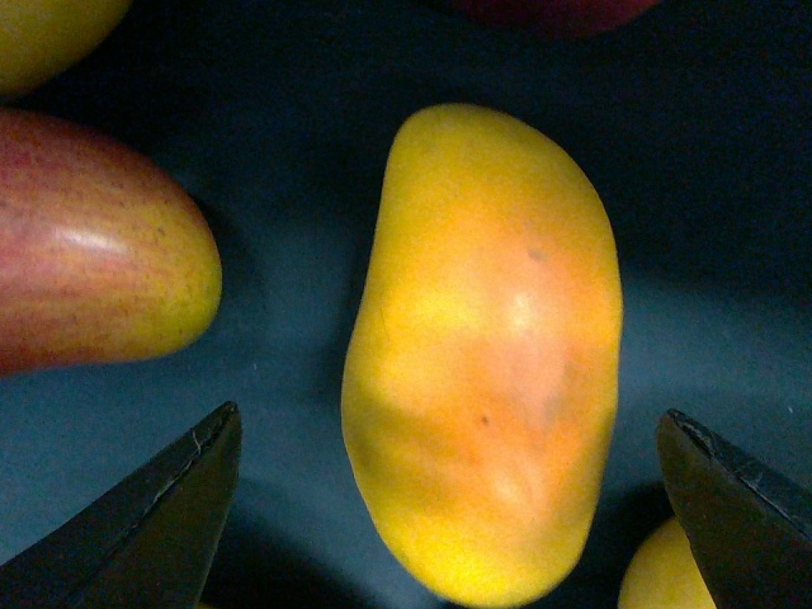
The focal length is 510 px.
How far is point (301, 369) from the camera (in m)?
0.153
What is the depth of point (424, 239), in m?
0.101
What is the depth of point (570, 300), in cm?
9.9
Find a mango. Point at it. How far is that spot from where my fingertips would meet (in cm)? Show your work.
Where the fingertips would meet: pixel (445, 424), depth: about 10.0 cm
Mango: pixel (482, 319), depth: about 9.6 cm
Forward = object depth - fingertip depth = 9.6 - 10.0 = -0.4 cm
Right of the fingertips: about 0.7 cm
Down from the fingertips: about -2.1 cm
Total distance = sqrt(forward^2 + right^2 + down^2) = sqrt((-0.4)^2 + 0.7^2 + (-2.1)^2) = 2.2 cm
